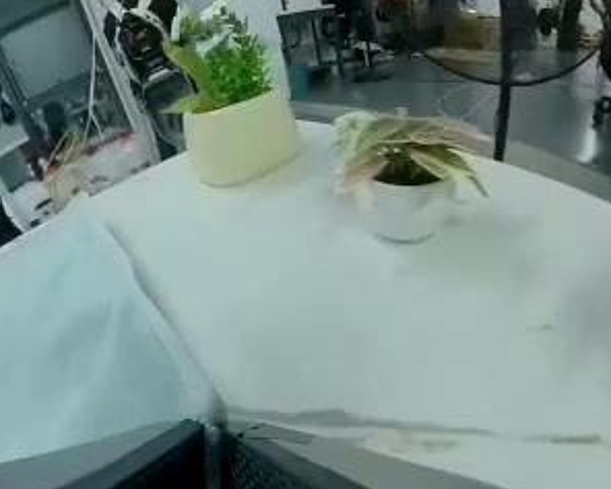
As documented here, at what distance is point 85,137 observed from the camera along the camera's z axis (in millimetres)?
2287

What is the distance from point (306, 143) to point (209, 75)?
144 mm

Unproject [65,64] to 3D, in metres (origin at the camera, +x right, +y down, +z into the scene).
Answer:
(-2.074, -1.749, 2.106)

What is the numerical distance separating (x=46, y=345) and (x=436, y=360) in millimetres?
220

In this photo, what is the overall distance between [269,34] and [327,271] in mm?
2953

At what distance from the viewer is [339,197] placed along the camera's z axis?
0.26 metres

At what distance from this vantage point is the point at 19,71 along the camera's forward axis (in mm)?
1872

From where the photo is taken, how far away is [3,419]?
104 millimetres

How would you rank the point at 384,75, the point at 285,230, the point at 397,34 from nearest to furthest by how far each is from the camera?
the point at 285,230, the point at 384,75, the point at 397,34

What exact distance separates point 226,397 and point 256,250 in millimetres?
109

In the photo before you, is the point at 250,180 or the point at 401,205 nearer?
the point at 401,205

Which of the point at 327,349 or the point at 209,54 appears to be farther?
the point at 209,54

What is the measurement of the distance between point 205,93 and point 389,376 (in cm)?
28.5

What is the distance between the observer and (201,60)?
0.25 meters

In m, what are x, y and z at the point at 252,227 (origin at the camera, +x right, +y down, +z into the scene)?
(-0.040, -0.013, 0.242)

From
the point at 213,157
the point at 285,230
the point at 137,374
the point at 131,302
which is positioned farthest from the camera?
the point at 213,157

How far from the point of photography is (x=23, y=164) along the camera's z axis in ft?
7.13

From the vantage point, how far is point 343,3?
306.6cm

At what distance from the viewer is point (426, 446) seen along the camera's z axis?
0.351 ft

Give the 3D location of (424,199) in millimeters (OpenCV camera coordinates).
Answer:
(65, -25, 173)

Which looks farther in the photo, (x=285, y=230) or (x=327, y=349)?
(x=285, y=230)

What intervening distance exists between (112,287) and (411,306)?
184 millimetres

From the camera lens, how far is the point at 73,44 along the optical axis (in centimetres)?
208.2
